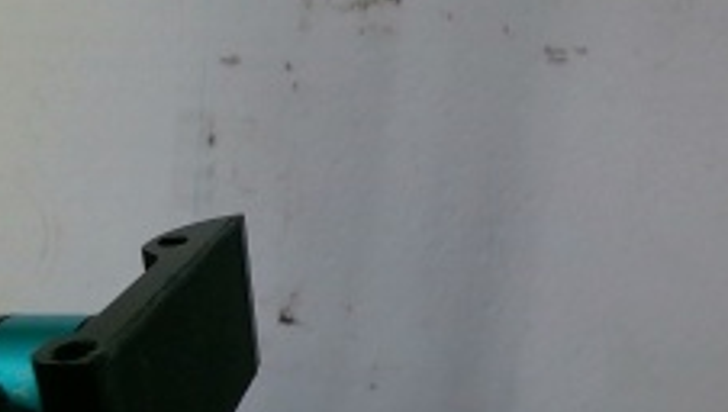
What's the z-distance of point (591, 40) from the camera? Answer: 0.257 metres
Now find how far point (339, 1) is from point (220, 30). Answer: 0.048 metres
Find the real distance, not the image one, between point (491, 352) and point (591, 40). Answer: 0.124 metres
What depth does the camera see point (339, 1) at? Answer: 0.277 metres
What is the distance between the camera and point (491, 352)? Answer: 0.262 metres
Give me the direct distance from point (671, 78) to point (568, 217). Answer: 0.064 metres
